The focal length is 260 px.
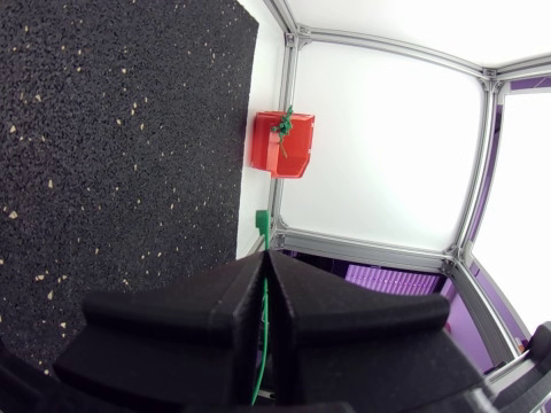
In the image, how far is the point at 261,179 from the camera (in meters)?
0.758

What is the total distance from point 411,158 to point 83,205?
0.902 m

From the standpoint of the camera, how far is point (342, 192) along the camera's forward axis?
35.13 inches

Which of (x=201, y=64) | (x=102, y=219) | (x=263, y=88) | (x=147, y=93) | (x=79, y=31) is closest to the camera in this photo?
(x=79, y=31)

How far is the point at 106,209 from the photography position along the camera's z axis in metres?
0.185

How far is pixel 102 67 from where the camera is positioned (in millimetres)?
143

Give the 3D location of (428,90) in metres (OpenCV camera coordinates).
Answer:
(0.526, -0.382, 0.708)

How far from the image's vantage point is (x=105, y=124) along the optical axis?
16.4cm

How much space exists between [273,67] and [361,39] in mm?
323

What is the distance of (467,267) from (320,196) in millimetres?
631

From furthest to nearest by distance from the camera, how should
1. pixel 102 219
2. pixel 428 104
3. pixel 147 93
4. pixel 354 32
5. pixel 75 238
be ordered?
pixel 428 104
pixel 354 32
pixel 147 93
pixel 102 219
pixel 75 238

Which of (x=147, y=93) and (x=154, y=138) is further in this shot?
(x=154, y=138)

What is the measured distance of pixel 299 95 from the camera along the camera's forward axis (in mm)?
818

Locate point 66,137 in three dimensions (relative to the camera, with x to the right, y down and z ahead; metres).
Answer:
(-0.142, -0.044, 0.130)

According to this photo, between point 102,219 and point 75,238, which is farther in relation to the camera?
point 102,219

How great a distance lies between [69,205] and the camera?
145mm

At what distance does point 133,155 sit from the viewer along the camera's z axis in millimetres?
208

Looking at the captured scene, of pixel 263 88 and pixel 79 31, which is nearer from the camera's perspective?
pixel 79 31

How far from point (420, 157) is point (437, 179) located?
0.107 m

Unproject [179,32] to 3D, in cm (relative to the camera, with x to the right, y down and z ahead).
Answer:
(-10.1, -18.4, 21.8)

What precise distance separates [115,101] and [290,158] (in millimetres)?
603

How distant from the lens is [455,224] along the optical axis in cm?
82.8

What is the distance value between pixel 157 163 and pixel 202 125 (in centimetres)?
10.3
